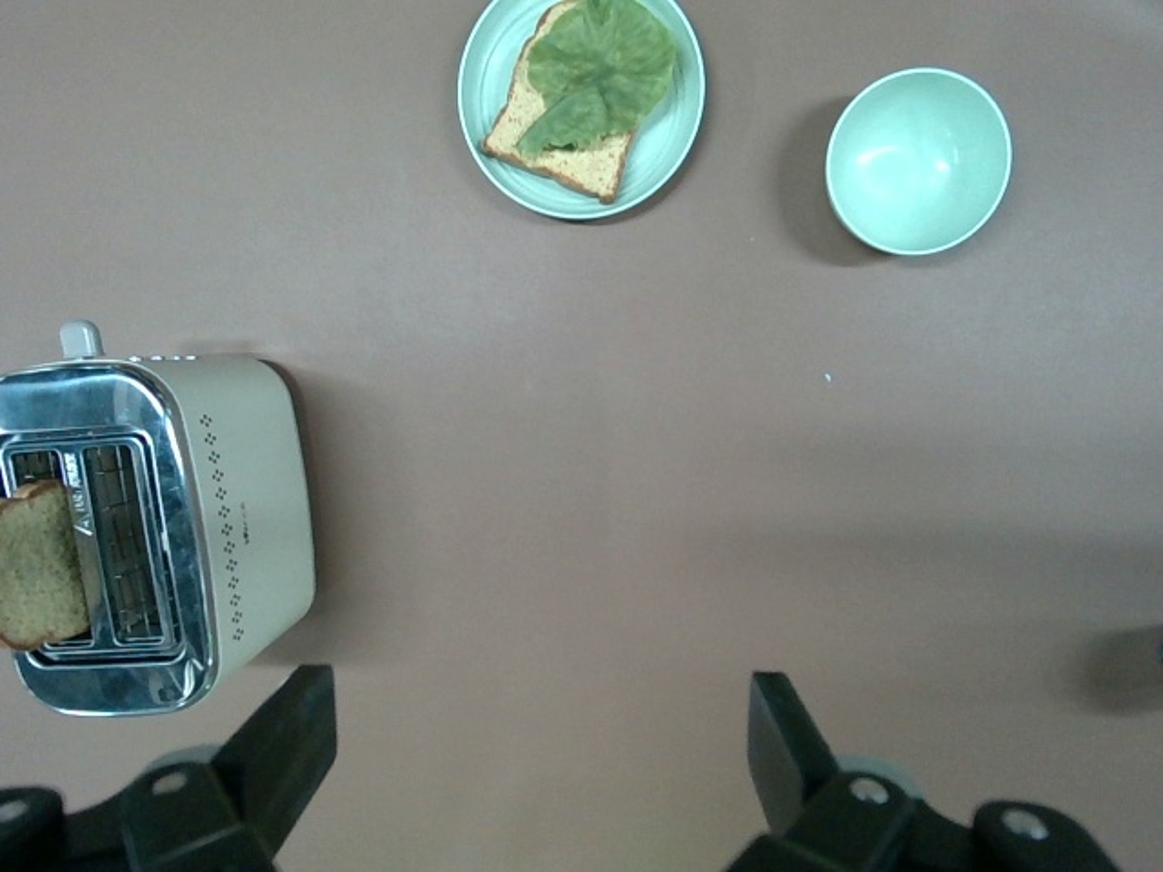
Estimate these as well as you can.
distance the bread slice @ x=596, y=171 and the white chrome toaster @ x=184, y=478 15.0 inches
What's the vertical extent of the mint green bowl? 1.8 inches
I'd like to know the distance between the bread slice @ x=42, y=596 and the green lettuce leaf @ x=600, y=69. 21.8 inches
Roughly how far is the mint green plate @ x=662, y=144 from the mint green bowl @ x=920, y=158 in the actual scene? 8.1 inches
